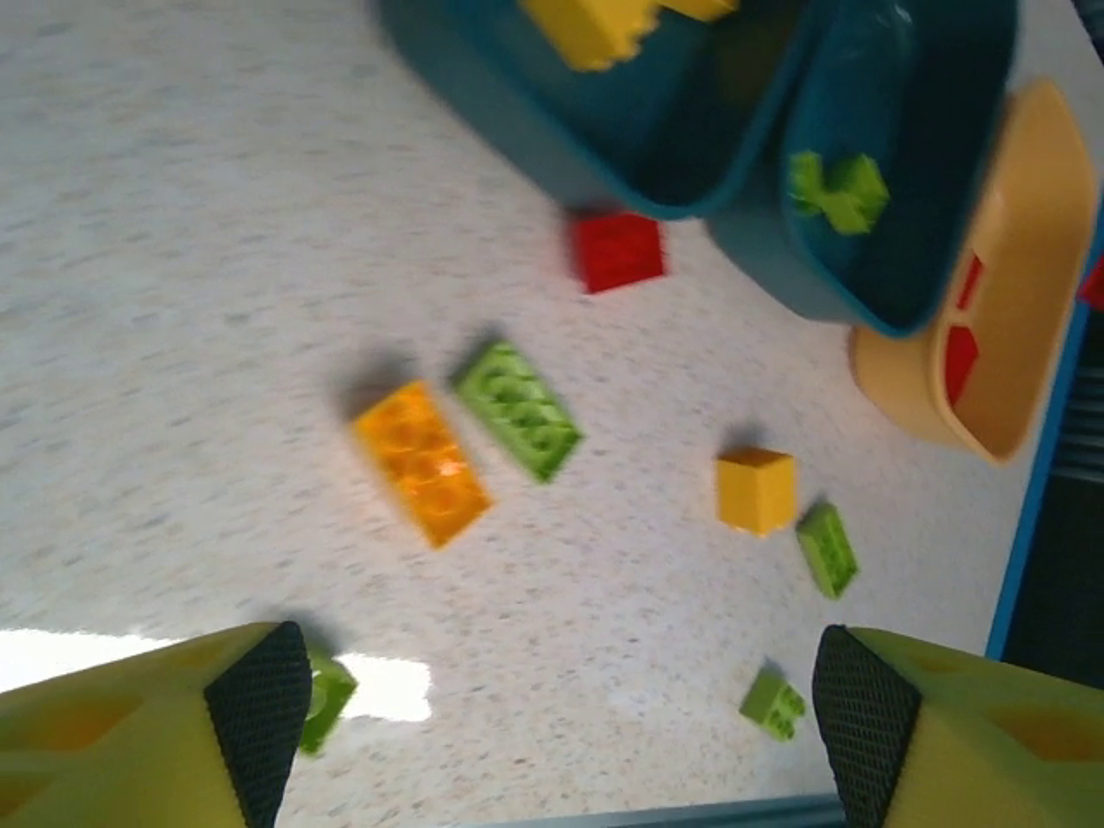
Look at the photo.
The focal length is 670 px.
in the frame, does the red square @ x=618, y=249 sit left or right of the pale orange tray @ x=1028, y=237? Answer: left
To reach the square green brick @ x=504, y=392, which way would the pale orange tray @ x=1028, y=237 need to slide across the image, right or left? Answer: left
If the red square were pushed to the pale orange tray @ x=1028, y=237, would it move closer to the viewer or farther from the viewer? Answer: farther
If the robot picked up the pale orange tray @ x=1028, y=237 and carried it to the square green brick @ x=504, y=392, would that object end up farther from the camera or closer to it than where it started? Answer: closer
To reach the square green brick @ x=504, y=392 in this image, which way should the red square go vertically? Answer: down
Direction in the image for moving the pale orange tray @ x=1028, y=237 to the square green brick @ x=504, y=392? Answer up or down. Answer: down
